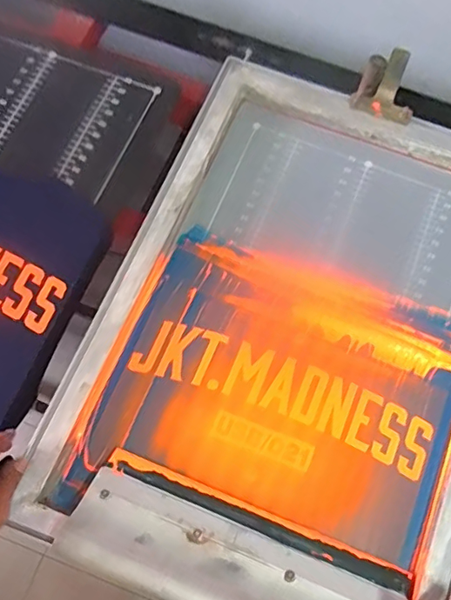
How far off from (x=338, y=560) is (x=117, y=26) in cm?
81.2

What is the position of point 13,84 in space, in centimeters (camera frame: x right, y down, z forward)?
(-28.6, -27.3, 77.1)

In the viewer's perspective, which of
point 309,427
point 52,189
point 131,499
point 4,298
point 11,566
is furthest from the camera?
point 11,566

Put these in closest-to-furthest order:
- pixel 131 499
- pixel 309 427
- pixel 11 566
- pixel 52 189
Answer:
pixel 131 499 → pixel 309 427 → pixel 52 189 → pixel 11 566

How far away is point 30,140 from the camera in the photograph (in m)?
0.741

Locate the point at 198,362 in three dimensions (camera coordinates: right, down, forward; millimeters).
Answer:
(-31, 79, 597)

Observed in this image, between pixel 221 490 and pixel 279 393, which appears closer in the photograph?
pixel 221 490

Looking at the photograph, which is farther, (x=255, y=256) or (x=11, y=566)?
(x=11, y=566)

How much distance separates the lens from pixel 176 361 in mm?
597

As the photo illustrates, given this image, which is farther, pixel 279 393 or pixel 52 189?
pixel 52 189

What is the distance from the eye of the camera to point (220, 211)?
0.695 meters

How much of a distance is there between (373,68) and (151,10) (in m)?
0.351

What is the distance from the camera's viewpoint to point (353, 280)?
0.650m

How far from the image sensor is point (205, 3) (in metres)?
0.969

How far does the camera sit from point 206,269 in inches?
25.82

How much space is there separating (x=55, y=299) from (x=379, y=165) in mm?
453

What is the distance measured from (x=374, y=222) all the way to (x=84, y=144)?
0.397m

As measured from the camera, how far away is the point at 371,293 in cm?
64.0

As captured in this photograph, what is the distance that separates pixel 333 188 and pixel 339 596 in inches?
19.91

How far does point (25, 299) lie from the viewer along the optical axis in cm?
62.4

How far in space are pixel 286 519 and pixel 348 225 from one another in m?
0.382

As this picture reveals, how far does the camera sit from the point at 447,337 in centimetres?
61.6

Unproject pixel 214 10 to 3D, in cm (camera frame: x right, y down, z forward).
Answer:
(-1.8, -45.5, 97.3)
